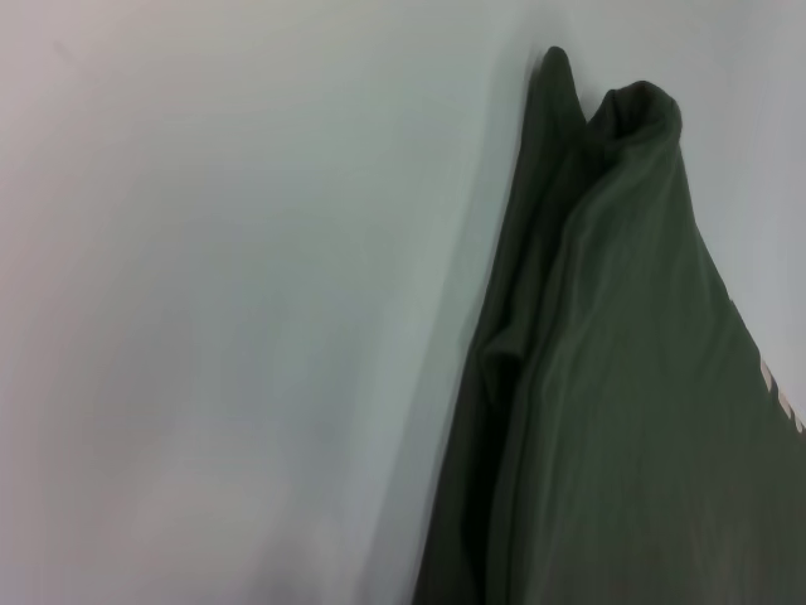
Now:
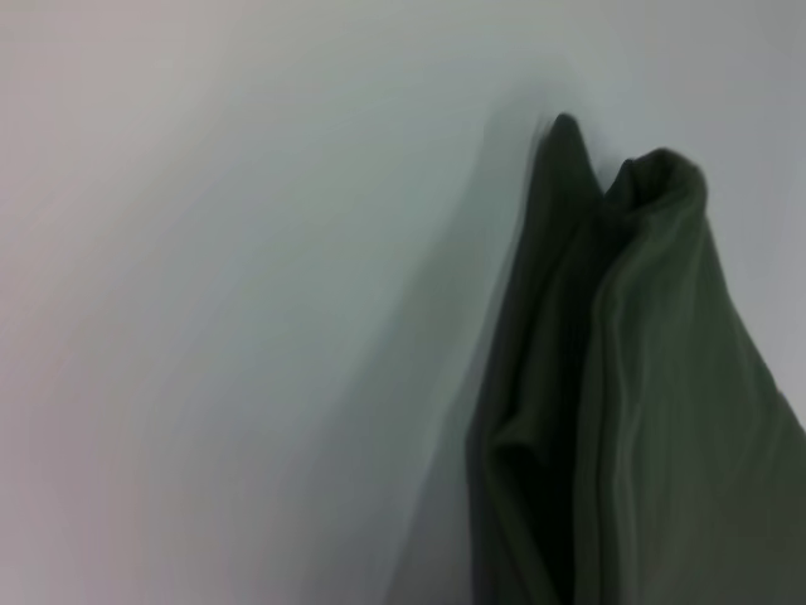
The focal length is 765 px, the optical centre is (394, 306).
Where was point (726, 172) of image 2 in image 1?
[684, 73]
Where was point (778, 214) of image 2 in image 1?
[728, 121]
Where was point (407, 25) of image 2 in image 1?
out of view
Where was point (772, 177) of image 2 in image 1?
[725, 84]
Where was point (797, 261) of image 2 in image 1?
[742, 168]
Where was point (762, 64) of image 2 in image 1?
out of view
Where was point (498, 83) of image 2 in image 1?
out of view
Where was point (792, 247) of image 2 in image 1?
[739, 154]
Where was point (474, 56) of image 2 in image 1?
out of view
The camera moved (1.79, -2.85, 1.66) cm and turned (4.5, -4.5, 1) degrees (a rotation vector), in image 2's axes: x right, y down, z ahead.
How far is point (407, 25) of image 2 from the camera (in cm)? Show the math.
Match in image 1: out of view, so can't triangulate
Depth ≈ 23.3 cm
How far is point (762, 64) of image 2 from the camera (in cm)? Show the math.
Match in image 1: out of view, so can't triangulate
Depth ≈ 49.4 cm
